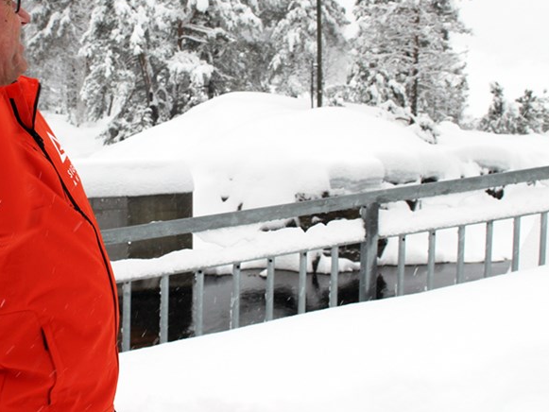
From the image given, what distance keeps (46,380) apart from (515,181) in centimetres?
412

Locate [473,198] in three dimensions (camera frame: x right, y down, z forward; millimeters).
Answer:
(2494, -108, 10191)

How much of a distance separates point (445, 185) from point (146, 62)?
25119 mm

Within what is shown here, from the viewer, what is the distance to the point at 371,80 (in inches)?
1238

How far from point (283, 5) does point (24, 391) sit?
3758 cm

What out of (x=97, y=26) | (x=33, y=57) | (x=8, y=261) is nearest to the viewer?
(x=8, y=261)

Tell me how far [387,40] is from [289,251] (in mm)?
27404

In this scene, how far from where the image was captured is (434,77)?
105 ft

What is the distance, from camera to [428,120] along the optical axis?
24317mm

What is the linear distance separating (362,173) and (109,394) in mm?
8588

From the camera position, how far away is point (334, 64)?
42.7 meters

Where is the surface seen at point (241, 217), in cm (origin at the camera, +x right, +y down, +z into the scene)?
(-16, 6, 379)

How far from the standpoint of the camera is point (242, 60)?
3188cm

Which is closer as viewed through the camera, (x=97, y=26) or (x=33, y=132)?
(x=33, y=132)

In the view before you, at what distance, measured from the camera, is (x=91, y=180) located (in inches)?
306

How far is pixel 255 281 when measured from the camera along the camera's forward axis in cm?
1002

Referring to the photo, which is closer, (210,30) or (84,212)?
(84,212)

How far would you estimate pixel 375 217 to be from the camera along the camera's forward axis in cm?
428

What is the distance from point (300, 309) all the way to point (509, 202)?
1719mm

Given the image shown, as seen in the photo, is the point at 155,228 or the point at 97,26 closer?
the point at 155,228

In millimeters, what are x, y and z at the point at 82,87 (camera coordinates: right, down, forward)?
(-9368, -5786, 36534)

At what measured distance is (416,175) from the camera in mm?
10892

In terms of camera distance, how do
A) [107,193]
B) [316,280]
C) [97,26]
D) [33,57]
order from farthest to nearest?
1. [33,57]
2. [97,26]
3. [316,280]
4. [107,193]
